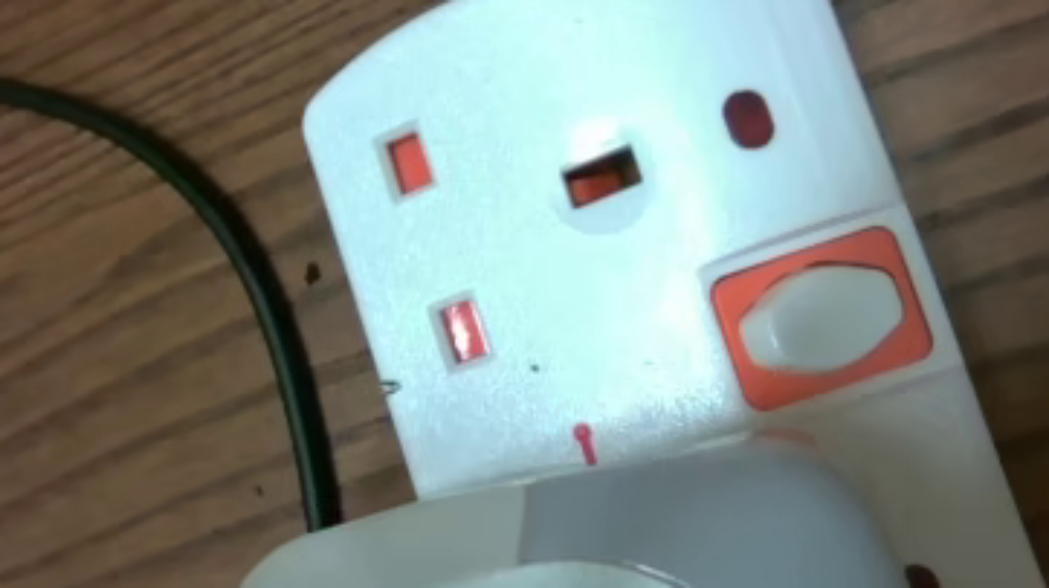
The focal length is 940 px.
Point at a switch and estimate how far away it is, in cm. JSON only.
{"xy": [821, 317], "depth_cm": 10.2}
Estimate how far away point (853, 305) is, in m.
0.102
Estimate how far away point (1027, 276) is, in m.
0.116
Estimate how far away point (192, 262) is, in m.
0.160
